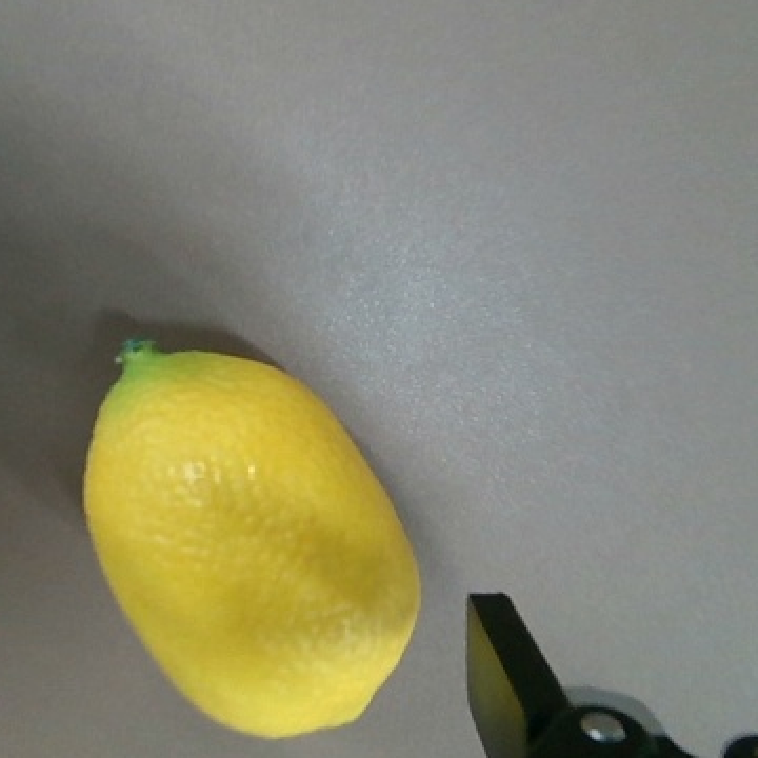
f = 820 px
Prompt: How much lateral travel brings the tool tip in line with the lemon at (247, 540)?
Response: Right 0.4cm

